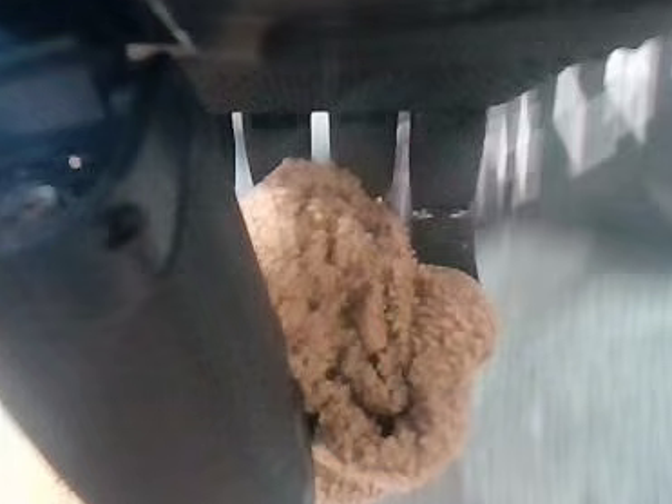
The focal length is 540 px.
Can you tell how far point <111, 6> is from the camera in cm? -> ~4.9cm.
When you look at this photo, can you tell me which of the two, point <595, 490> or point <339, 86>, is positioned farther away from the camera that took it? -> Point <595, 490>.
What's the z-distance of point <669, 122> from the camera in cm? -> ~15.5cm.
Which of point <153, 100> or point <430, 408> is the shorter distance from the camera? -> Point <153, 100>.
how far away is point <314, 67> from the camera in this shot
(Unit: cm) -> ~6.0cm.
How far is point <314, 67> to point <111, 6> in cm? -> ~2.1cm.
